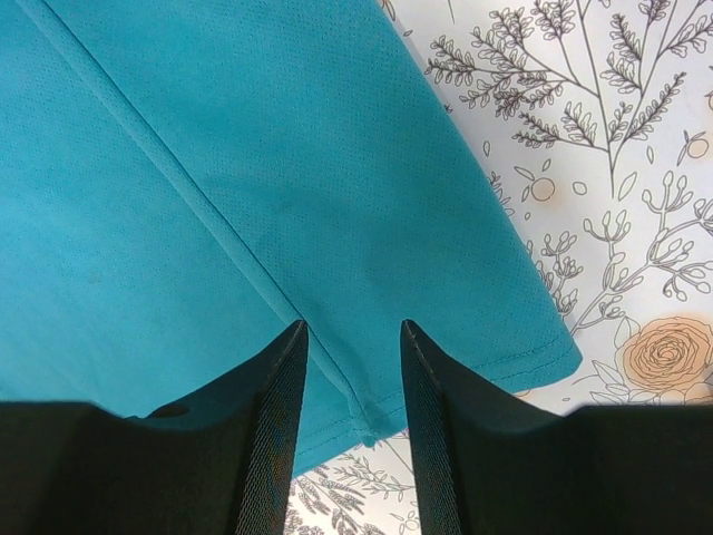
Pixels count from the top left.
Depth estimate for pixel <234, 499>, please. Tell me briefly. About 6.4 cm.
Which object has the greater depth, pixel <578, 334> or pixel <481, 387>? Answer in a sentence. My answer is pixel <578, 334>.
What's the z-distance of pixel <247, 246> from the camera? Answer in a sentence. I'd estimate 19.7 cm.
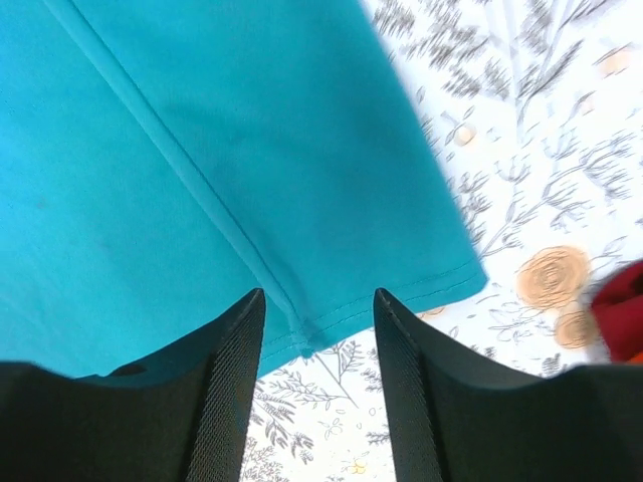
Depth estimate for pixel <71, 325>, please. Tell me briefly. About 23.2 cm.
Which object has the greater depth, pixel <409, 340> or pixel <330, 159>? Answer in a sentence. My answer is pixel <330, 159>.
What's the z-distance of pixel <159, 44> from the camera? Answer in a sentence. I'd estimate 16.8 cm.
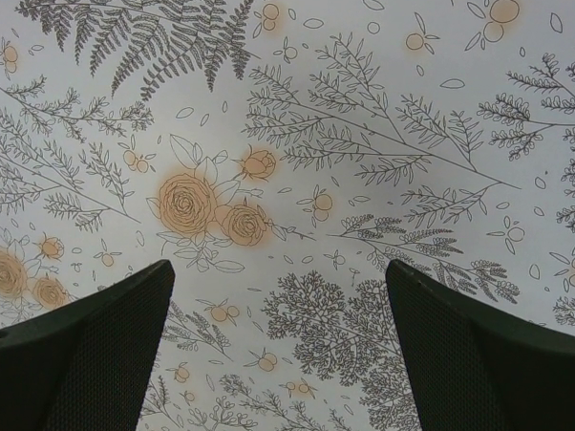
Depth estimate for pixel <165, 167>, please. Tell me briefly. About 23.9 cm.
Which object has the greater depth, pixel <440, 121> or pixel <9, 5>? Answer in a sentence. My answer is pixel <9, 5>.
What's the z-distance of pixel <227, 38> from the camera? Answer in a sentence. I'd estimate 21.3 cm.
